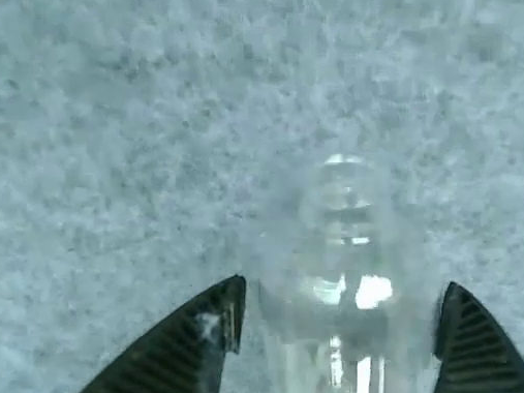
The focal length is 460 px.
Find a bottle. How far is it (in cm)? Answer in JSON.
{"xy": [344, 302], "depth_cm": 12.8}
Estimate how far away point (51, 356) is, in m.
0.161
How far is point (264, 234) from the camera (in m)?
0.128
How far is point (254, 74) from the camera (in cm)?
10.7
